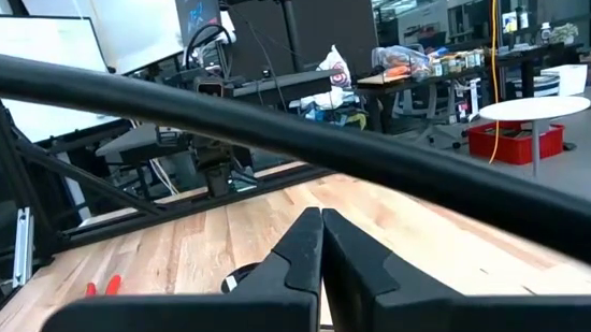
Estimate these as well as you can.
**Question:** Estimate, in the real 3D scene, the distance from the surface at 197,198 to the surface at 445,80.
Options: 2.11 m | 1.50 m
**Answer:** 2.11 m

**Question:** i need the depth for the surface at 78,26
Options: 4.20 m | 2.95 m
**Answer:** 2.95 m

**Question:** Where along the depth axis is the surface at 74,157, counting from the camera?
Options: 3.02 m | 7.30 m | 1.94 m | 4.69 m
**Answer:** 3.02 m

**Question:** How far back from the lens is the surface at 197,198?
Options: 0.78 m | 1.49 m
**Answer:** 0.78 m

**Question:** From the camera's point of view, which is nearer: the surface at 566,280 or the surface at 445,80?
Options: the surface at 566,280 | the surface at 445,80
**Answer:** the surface at 566,280

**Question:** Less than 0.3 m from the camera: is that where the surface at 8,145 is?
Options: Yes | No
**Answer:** No

